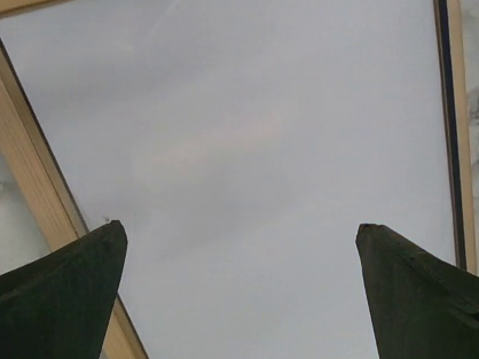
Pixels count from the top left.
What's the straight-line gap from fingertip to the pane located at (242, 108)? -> approx 16.2 cm
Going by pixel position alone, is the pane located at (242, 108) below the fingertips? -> no
